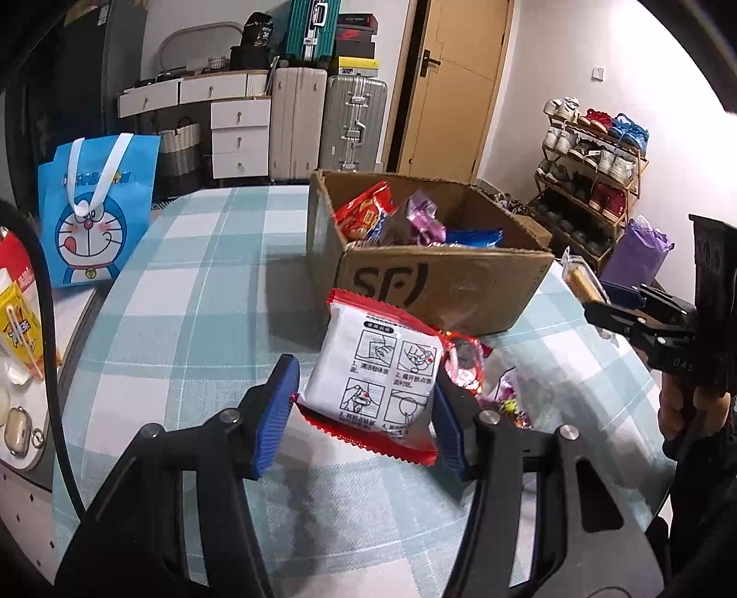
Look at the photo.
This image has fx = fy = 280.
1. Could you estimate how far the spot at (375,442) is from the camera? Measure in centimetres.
9.2 centimetres.
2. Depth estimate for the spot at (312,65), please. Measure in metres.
1.620 metres.
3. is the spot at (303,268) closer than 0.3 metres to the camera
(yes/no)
No.
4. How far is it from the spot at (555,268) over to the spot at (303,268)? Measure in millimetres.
545 millimetres.
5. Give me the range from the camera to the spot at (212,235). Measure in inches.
17.7 inches.
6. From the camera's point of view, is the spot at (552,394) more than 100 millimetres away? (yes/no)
Yes.
